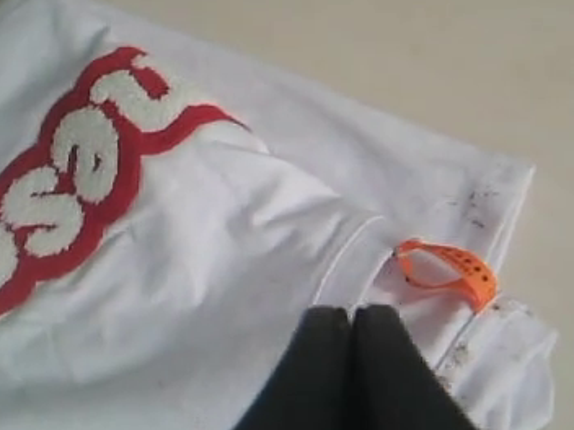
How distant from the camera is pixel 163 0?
46.0cm

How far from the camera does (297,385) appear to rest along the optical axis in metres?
0.094

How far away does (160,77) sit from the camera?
391 mm

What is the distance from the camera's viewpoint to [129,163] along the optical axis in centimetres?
37.7

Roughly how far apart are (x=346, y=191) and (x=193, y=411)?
0.126 m

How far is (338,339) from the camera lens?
105 mm

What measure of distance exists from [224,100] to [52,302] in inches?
5.20

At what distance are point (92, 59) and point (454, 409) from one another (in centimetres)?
35.8

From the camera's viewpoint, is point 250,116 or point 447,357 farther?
point 250,116

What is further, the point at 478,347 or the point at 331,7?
the point at 331,7

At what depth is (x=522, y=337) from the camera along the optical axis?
34.8 cm

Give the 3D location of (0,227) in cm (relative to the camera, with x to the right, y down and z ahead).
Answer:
(-13.7, 0.5, 40.2)

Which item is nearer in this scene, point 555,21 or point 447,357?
point 447,357

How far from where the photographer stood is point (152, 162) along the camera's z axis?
37.3cm

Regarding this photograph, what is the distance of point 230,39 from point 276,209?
0.116m

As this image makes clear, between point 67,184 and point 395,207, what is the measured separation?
16.0cm

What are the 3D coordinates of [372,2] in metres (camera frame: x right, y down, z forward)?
(0.048, -0.120, 0.445)

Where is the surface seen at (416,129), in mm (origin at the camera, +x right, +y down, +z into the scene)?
(67, -44, 409)

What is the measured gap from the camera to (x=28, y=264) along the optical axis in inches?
15.41

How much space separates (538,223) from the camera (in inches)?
15.15

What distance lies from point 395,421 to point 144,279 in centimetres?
30.9
